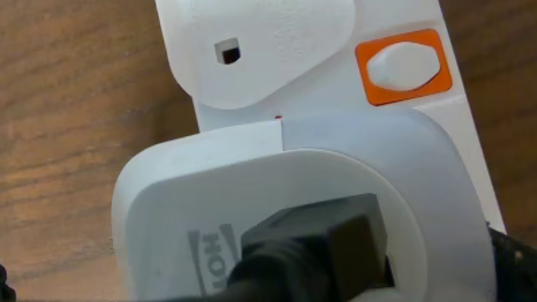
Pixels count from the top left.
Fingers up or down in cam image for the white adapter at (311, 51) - Up.
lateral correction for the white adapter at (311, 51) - Right.
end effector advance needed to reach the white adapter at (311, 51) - 2.9 cm.
